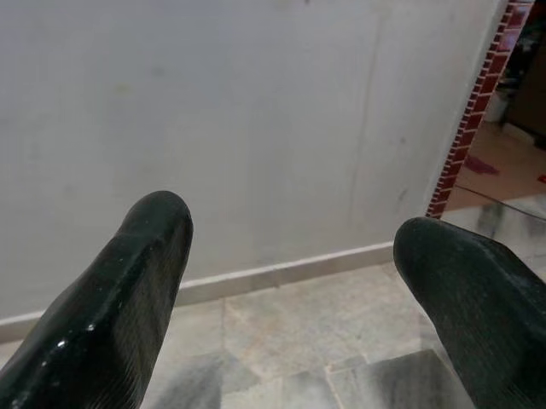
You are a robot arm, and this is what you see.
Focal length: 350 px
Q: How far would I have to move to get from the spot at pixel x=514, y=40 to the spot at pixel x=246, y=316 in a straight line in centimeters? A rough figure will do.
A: about 98 cm
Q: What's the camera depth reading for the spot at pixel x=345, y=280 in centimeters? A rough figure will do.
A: about 112 cm
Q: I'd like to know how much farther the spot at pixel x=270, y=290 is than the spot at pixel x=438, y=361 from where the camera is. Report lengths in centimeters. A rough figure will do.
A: about 17 cm
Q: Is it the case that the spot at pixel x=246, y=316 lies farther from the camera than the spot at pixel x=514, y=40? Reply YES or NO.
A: YES
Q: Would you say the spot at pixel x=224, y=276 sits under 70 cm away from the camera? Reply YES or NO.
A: NO
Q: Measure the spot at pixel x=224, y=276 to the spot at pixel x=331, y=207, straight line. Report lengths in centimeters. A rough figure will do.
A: about 37 cm
